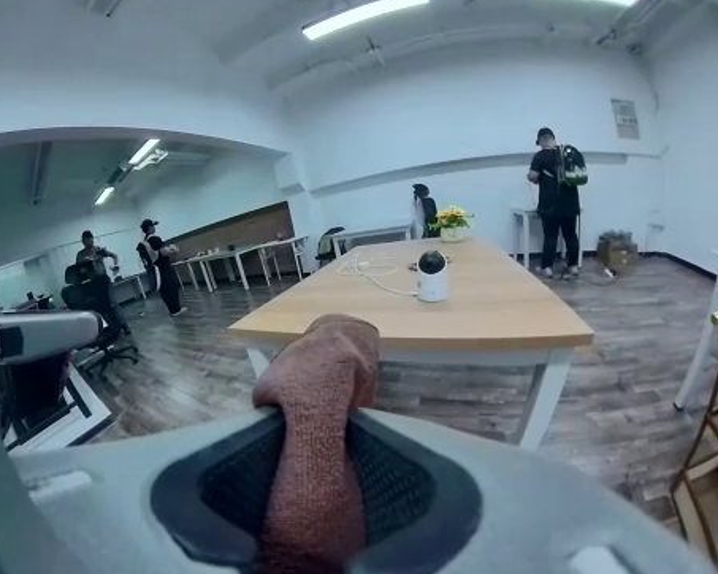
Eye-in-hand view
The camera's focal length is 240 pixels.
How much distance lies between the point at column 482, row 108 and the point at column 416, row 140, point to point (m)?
0.986 m
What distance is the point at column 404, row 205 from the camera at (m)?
3.444 m
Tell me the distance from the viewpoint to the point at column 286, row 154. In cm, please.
328.5 cm
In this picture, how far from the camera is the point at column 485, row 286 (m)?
0.596 m
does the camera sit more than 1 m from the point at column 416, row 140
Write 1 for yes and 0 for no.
1
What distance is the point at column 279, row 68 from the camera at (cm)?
256.5 cm
